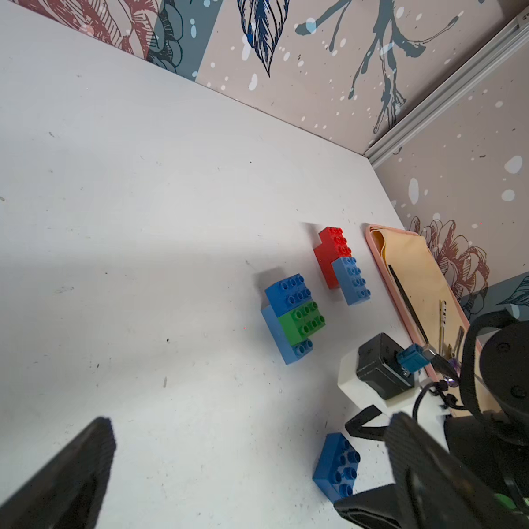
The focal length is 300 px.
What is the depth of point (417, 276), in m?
0.637
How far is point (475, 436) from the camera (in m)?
0.218
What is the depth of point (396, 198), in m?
0.838
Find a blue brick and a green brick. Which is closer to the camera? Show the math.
Blue brick: pixel (335, 472), depth ≈ 28.0 cm
Green brick: pixel (300, 322), depth ≈ 32.0 cm
Compare the depths: 28.0 < 32.0
Closer: blue brick
